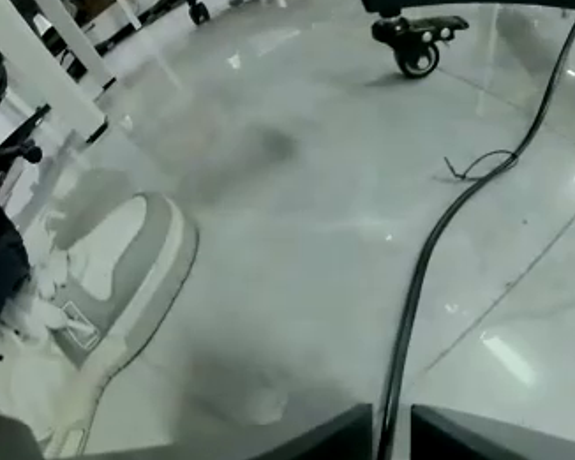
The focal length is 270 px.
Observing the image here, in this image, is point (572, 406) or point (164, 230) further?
point (164, 230)

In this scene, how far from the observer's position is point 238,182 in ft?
0.741

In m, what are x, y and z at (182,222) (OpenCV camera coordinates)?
(-0.076, -0.006, 0.204)

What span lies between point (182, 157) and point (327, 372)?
0.255 meters

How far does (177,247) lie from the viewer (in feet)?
0.628

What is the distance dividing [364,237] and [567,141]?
0.171 m

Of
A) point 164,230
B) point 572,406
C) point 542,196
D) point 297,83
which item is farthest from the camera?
point 297,83

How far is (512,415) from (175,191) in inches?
11.82

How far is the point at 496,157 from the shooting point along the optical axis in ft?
0.461

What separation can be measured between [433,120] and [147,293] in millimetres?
235

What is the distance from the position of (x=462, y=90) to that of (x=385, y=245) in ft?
0.549

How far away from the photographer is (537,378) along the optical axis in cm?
7.1

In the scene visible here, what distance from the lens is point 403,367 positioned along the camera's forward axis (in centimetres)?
10.5

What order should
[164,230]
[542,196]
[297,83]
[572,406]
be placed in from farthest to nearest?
1. [297,83]
2. [164,230]
3. [542,196]
4. [572,406]

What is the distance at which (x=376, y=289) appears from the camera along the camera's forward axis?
0.131 meters

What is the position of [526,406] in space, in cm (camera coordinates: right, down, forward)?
(10.0, 7.8, 6.7)

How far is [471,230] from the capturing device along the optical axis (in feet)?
0.405

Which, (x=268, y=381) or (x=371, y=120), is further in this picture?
(x=371, y=120)

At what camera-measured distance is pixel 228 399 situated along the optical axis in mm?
138

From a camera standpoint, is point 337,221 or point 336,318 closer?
point 336,318

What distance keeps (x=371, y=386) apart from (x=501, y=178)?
0.149m

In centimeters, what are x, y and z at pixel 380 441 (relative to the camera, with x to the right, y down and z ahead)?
(3.8, 10.6, 10.2)

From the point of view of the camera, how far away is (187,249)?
0.654 ft
